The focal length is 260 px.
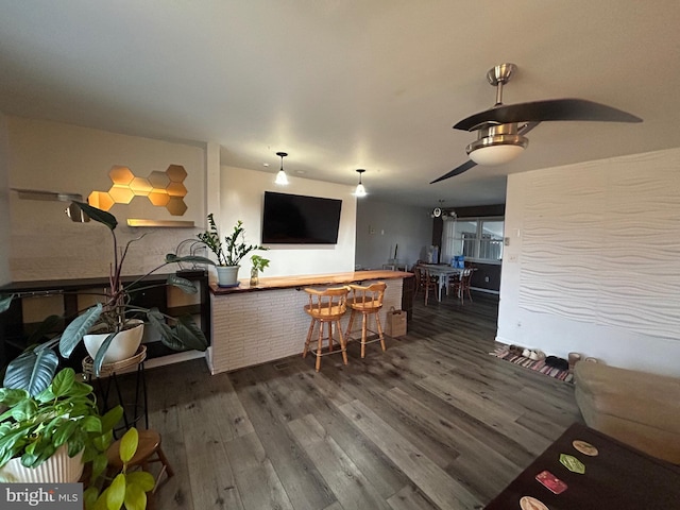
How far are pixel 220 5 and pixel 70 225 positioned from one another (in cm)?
259

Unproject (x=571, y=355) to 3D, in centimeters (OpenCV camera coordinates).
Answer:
(269, 117, 308)

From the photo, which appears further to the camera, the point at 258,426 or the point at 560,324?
the point at 560,324

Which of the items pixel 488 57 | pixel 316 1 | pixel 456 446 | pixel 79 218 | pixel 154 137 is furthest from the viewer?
pixel 154 137

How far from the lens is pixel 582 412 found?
2107 mm

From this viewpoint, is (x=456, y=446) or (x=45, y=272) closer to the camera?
(x=456, y=446)

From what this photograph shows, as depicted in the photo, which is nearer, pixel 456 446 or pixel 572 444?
pixel 572 444

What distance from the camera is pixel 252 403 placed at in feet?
7.48

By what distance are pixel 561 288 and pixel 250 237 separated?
164 inches

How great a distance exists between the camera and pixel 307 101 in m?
1.84

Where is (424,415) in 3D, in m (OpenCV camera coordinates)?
(0.69, 1.32, 2.17)

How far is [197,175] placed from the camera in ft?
10.0

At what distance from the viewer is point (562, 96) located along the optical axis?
1.66 metres

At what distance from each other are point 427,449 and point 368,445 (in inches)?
16.0

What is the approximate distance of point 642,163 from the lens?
8.89 feet

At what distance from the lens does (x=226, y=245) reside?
3494 millimetres

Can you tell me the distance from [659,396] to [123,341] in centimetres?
347

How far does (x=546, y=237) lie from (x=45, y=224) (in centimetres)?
537

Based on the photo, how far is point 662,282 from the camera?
104 inches

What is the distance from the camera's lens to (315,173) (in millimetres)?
3953

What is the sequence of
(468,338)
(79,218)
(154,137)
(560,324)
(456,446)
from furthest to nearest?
(468,338) > (560,324) > (154,137) > (79,218) > (456,446)

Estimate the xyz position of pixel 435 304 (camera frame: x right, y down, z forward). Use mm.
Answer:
(2169, 1127, 6039)

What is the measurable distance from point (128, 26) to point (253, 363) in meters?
2.83
